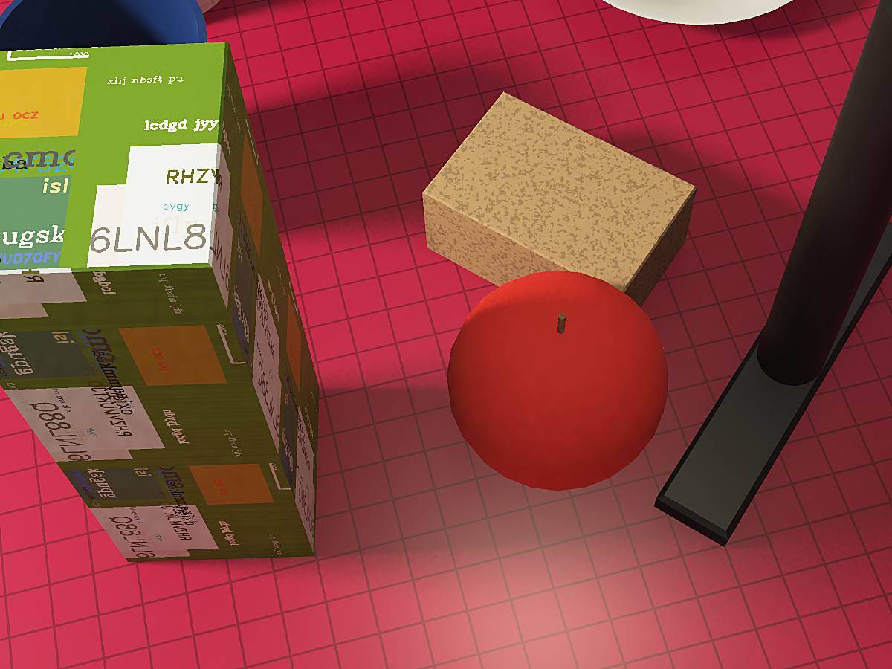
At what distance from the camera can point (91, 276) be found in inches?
12.94

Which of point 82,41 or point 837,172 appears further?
point 82,41

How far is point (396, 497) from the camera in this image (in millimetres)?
518

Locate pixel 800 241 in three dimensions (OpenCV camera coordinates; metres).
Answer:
(0.120, -0.031, 0.452)

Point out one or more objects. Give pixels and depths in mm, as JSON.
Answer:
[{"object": "box", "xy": [554, 204], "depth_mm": 531}]

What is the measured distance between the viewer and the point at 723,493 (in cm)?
50.1

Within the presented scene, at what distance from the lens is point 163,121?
34.7cm

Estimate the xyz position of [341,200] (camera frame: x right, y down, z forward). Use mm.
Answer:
(-46, -59, 586)

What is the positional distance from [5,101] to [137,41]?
8.49 inches

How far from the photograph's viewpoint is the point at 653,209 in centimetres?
52.8

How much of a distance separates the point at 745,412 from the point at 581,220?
0.320 ft

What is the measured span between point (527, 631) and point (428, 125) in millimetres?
235

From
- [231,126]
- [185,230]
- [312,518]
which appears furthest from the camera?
[312,518]

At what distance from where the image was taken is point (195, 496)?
0.453 metres

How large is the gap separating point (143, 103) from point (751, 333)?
11.39 inches

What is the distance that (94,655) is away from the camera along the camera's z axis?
492 mm

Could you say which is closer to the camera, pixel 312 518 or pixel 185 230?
pixel 185 230

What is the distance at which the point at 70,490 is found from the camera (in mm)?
524
